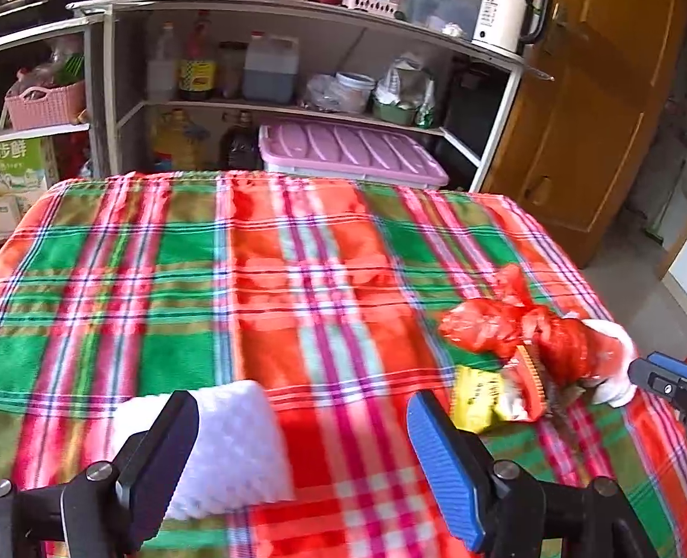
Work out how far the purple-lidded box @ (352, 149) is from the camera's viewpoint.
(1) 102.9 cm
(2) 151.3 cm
(1) 102.9 cm
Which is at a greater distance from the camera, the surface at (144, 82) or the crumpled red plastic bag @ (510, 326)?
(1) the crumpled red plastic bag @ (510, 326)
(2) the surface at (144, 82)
(2) the surface at (144, 82)
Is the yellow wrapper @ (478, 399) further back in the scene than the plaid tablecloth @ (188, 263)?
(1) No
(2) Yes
(1) No
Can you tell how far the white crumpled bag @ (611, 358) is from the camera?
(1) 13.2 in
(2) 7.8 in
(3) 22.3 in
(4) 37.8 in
(2) 7.8 in
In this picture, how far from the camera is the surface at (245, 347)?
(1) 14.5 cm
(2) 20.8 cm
(2) 20.8 cm
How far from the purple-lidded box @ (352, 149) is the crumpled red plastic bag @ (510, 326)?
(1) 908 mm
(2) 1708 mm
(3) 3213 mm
(1) 908 mm
